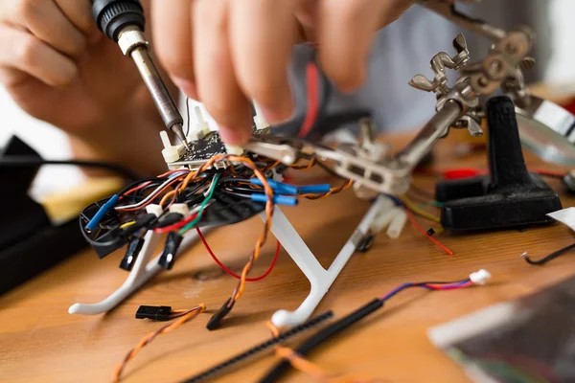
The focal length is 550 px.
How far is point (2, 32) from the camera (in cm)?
36.7
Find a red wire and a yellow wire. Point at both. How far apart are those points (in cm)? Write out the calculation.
Red wire: pixel (231, 271), depth: about 31.4 cm
Yellow wire: pixel (418, 209), depth: about 33.6 cm
Difference in the image plane: about 11.8 cm
Depth difference = 33.6 - 31.4 = 2.2 cm
Distance = sqrt(difference in the image plane^2 + depth difference^2) = sqrt(11.8^2 + 2.2^2) = 12.0 cm
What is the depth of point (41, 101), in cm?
42.2
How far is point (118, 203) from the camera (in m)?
0.291
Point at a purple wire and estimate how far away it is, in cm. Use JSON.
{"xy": [420, 285], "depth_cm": 25.8}
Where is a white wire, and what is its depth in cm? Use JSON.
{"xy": [148, 197], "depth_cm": 27.9}
